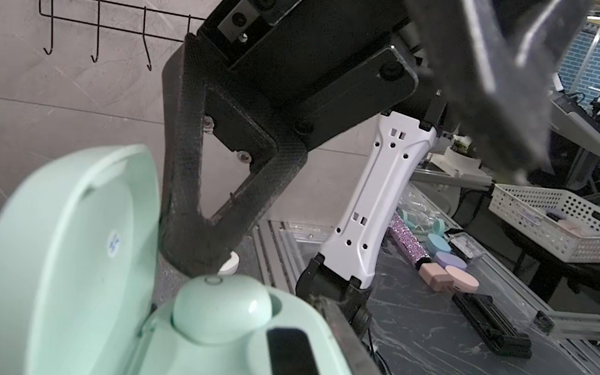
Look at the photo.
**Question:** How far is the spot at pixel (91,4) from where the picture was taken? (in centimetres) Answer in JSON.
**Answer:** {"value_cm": 50.3}

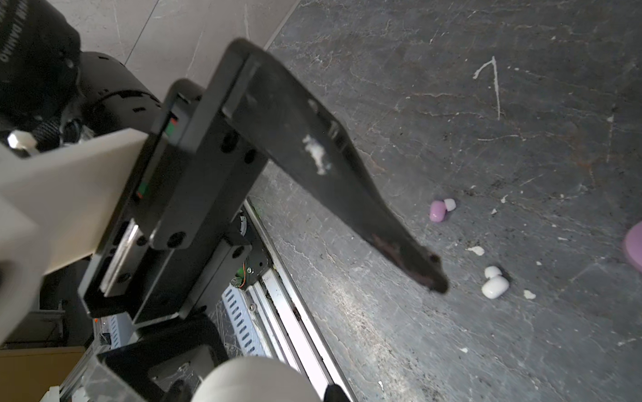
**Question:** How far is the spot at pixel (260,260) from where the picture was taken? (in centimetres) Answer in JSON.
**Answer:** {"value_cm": 45.5}

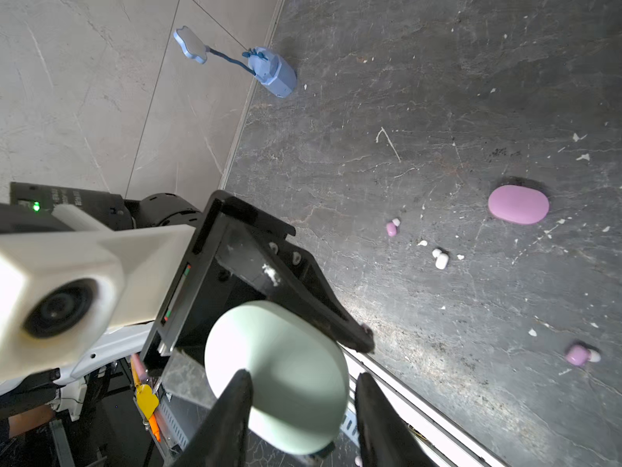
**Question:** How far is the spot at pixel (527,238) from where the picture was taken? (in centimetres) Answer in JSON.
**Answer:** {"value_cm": 33.6}

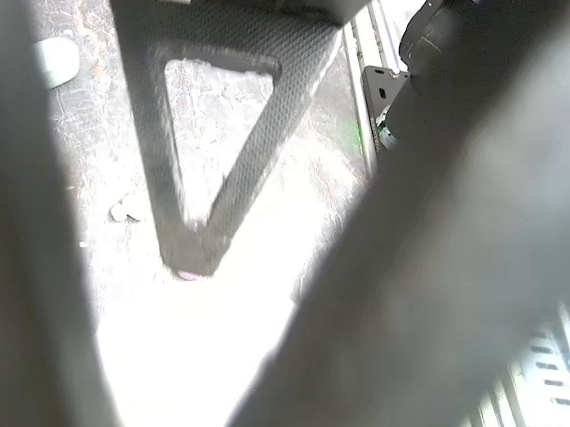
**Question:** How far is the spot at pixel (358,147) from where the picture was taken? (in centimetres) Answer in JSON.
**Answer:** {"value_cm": 42.7}

